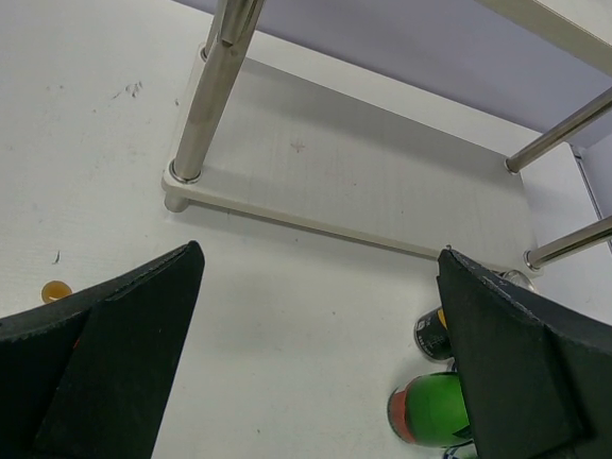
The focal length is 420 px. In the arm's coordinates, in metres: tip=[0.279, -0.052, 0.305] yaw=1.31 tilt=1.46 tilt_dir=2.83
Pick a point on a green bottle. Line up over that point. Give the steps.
Green bottle: pixel (427, 411)
Going straight down, the gripper lands at: (183, 379)
Error right in the picture ≈ 0.217 m
Error up in the picture ≈ -0.019 m
Picture right, in the arm's axes = (cos(yaw), sin(yaw)) = (cos(1.31), sin(1.31)) = (0.258, 0.966)
Picture up, in the arm's axes = (-sin(yaw), cos(yaw)) = (-0.966, 0.258)
Move = error right × picture right + error up × picture up = 0.217 × (0.258, 0.966) + (-0.019) × (-0.966, 0.258) = (0.074, 0.205) m
Target = tip + move = (0.279, -0.052) + (0.074, 0.205) = (0.353, 0.153) m
Length of the move = √(0.074² + 0.205²) = 0.218 m
Lined up before the move (within 0.02 m)? 0.218 ≥ 0.02, so no
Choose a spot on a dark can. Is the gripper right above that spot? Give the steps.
Dark can: pixel (432, 339)
Going straight down, the gripper lands at: (183, 379)
Error right in the picture ≈ 0.261 m
Error up in the picture ≈ 0.062 m
Picture right, in the arm's axes = (cos(yaw), sin(yaw)) = (cos(1.31), sin(1.31)) = (0.258, 0.966)
Picture up, in the arm's axes = (-sin(yaw), cos(yaw)) = (-0.966, 0.258)
Move = error right × picture right + error up × picture up = 0.261 × (0.258, 0.966) + 0.062 × (-0.966, 0.258) = (0.007, 0.268) m
Target = tip + move = (0.279, -0.052) + (0.007, 0.268) = (0.286, 0.216) m
Length of the move = √(0.007² + 0.268²) = 0.268 m
Lined up (within 0.02 m)? 0.268 ≥ 0.02, so no
